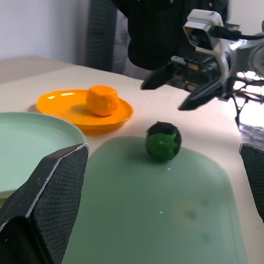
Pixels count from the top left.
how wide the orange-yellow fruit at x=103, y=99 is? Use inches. Approx. 2.6 in
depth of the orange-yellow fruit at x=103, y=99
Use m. Approx. 0.431 m
